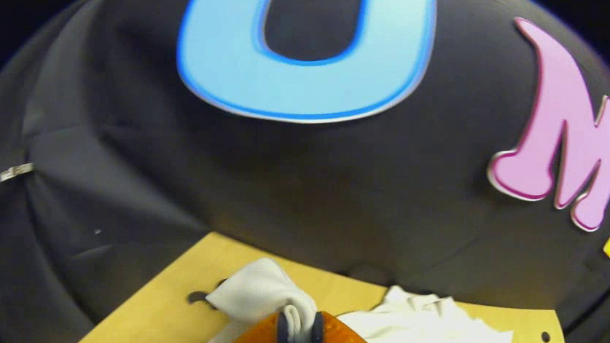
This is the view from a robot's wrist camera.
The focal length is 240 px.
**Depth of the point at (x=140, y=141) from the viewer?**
approximately 0.363 m

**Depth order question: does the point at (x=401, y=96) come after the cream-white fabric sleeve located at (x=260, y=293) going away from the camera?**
yes

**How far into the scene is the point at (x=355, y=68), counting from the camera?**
approximately 0.215 m

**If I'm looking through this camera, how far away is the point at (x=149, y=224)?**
approximately 0.444 m

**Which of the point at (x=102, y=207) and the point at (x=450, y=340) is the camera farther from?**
the point at (x=102, y=207)

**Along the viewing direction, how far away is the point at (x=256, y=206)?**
approximately 0.371 m

